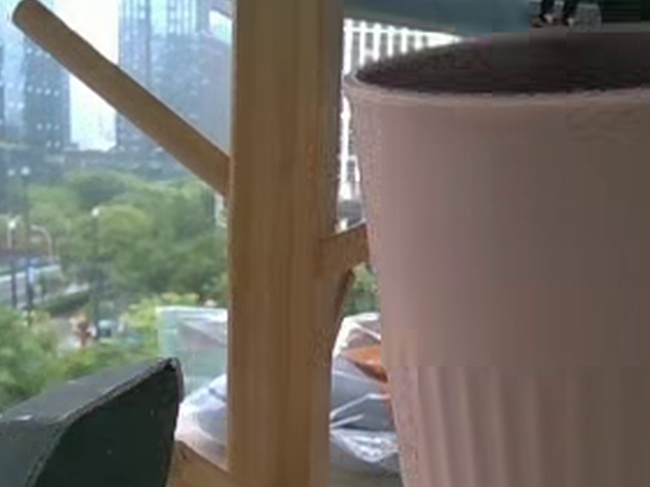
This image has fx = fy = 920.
Operator: Is pixel (240, 24) further away from the camera than pixel (128, 409)?
Robot: yes
Operator: Tell me which of pixel (272, 61) and the mug at pixel (604, 353) is more distant from the lens.
Robot: pixel (272, 61)
Operator: For this image, determine the depth of pixel (539, 309). I need it in metres. No need to be exact.
Robot: about 0.11 meters
